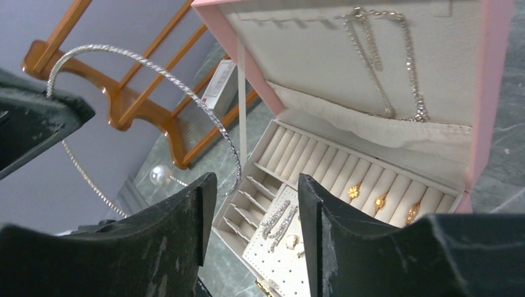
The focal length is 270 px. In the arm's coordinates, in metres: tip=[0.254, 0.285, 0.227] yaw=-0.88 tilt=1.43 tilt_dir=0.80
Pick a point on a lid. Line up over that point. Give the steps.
Lid: at (311, 75)
Going straight down, the gripper lands at: (349, 229)
Gap right in the image ≈ 0.010 m, after correcting for the viewing angle (in raw pixels, the point is left of the landing spot)
Gap up in the image ≈ 0.127 m
Image right, in the arm's axes = (cos(yaw), sin(yaw)) = (cos(-0.88), sin(-0.88)) = (0.637, -0.771)
Image up, in the arm's axes = (-sin(yaw), cos(yaw)) = (0.771, 0.637)
Move = gap right × image right + gap up × image up = 0.010 × (0.637, -0.771) + 0.127 × (0.771, 0.637) = (0.104, 0.073) m
New position = tip + move = (0.254, 0.285) + (0.104, 0.073) = (0.358, 0.358) m
Length of the move = √(0.104² + 0.073²) = 0.127 m
Already lined up (within 0.02 m)? 0.127 ≥ 0.02, so no
